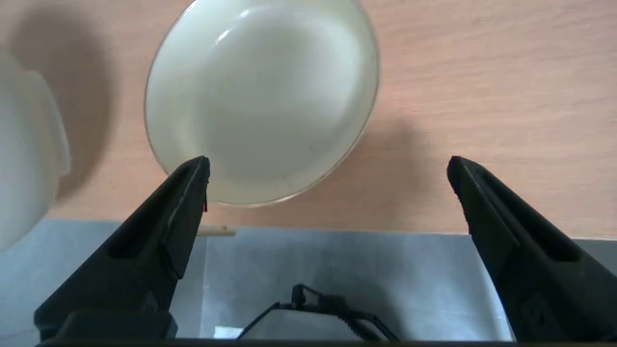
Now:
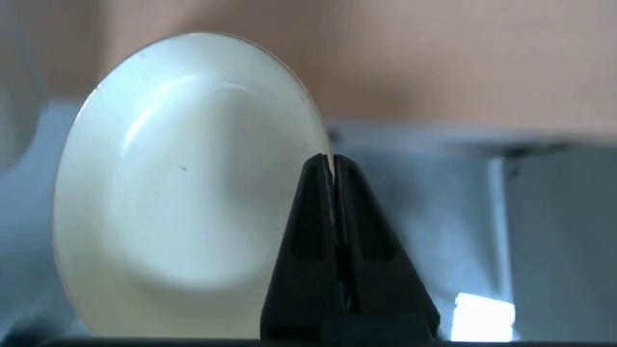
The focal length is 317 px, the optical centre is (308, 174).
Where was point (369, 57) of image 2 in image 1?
[363, 170]
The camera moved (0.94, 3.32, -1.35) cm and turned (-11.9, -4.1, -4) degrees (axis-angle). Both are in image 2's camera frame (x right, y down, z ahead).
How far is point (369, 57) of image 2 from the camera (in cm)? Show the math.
Same point in image 1: (363, 170)
Lens distortion: small
Corrected for the turn = (363, 170) rotated by (11.9, 4.1, 4) degrees = (391, 107)
Disparity in y = 107 - 57 = 50 px
Pixels from centre = 107 - 174 = -67 px
Depth = (focal length * move down - pixels from centre * move ahead) / disparity = (317 * 3.32 - (-67) * (-1.35)) / 50 = (1052.44 - 90.45) / 50 = 961.99 / 50 = 19.2 cm
